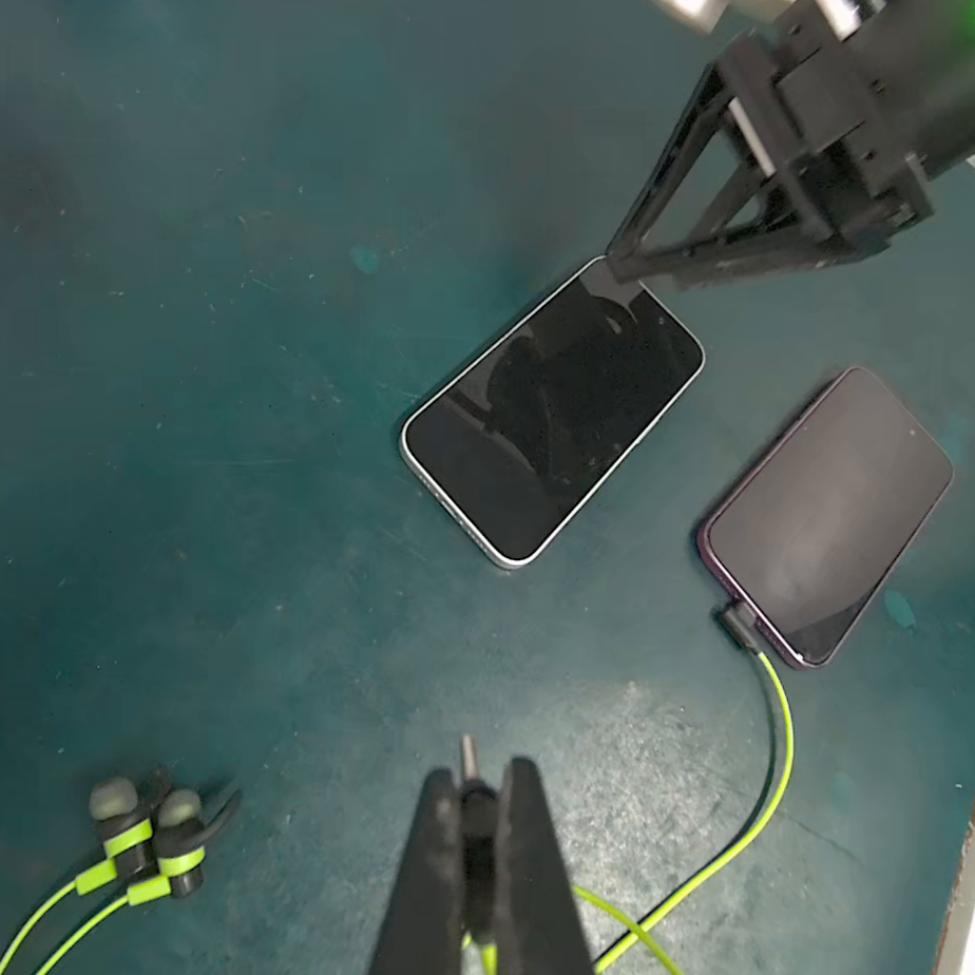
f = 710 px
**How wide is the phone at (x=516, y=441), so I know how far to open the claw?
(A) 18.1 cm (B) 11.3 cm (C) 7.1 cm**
C

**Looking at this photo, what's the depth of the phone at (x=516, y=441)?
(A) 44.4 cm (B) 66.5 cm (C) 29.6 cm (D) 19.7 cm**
C

